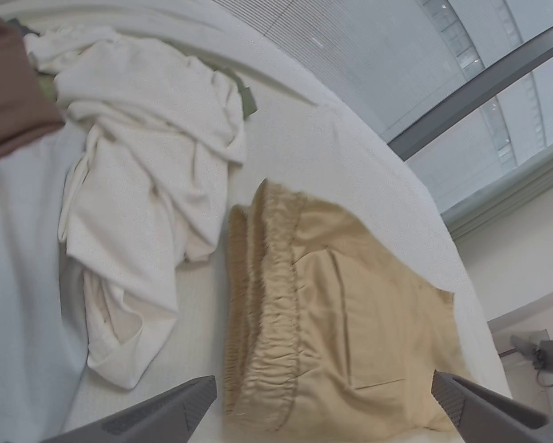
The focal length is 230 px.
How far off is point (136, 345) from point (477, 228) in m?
2.19

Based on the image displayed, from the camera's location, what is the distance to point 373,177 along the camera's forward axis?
0.56 m

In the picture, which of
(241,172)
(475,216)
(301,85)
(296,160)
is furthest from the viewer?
(475,216)

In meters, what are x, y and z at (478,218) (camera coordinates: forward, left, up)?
(1.388, -1.560, 0.089)

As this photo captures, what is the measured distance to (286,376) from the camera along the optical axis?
0.341 feet

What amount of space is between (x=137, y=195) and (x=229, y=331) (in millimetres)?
97

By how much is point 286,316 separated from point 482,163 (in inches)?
73.18

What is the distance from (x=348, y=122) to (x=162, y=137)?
2.491 ft

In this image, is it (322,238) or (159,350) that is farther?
(322,238)

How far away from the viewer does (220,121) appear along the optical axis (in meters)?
0.21

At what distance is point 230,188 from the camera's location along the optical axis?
0.22 meters

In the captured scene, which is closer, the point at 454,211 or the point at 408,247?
the point at 408,247

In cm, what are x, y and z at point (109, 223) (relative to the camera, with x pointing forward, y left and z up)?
(10.6, 8.4, 0.2)

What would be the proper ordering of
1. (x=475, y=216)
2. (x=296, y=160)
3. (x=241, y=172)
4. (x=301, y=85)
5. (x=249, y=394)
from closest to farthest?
(x=249, y=394)
(x=241, y=172)
(x=296, y=160)
(x=301, y=85)
(x=475, y=216)

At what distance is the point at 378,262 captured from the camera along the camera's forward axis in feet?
0.87

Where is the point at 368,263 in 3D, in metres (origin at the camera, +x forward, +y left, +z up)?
(0.247, -0.105, -0.046)

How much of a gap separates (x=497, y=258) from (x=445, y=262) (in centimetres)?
138.1

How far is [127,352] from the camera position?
96mm

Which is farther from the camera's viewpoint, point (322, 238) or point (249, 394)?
point (322, 238)

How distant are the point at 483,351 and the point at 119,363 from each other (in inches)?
32.83

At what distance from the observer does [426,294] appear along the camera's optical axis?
327mm

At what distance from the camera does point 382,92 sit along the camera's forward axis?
3.720 ft

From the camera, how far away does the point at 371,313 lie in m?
0.19
